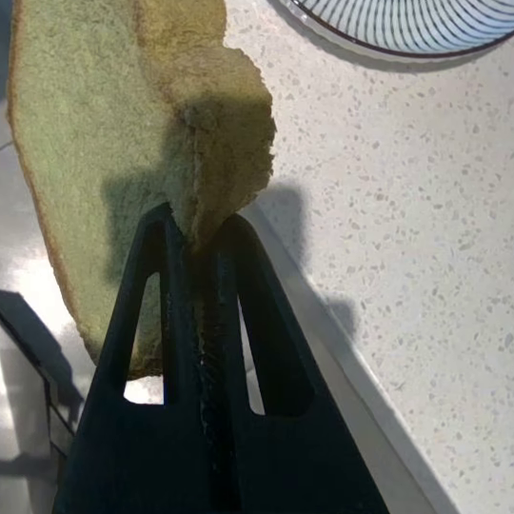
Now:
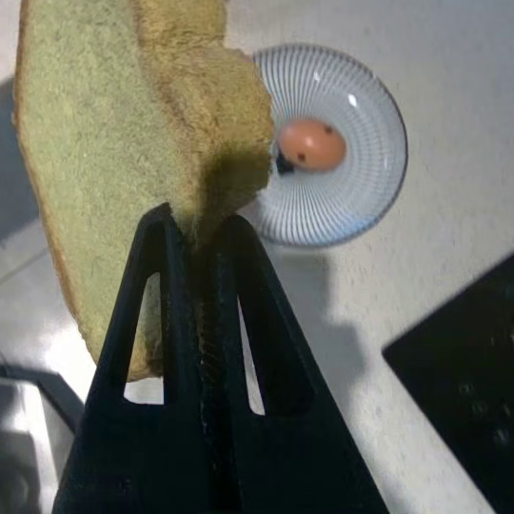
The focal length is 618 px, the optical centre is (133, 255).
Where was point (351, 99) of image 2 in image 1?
out of view
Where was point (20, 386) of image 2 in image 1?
out of view
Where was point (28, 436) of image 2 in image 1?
out of view
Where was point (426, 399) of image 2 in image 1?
out of view
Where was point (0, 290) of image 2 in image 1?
out of view
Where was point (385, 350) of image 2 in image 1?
out of view
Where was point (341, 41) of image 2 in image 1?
out of view
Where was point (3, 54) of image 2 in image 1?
out of view
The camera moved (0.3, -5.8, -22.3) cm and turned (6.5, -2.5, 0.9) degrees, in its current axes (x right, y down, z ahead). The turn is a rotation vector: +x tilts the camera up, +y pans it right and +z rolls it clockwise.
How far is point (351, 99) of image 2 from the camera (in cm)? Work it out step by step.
Match in image 1: out of view, so can't triangulate
Depth ≈ 55.1 cm
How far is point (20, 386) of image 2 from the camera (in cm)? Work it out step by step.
Match in image 1: out of view, so can't triangulate
Depth ≈ 111.4 cm
